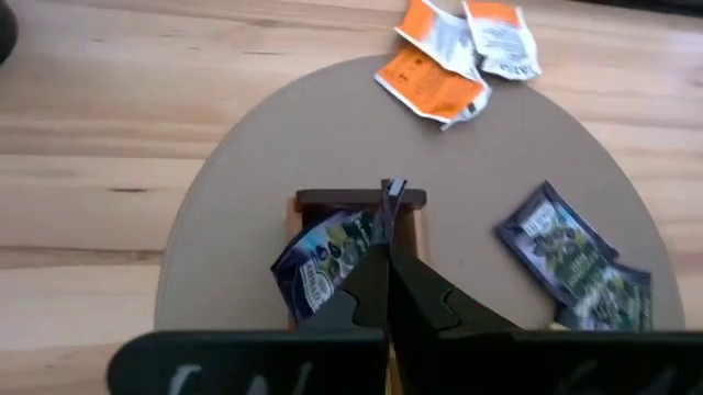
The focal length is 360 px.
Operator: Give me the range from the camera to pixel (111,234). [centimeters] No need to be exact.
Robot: 21 centimeters
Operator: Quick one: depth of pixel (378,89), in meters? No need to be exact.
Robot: 0.28 meters
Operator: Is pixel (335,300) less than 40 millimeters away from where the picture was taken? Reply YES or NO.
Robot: NO
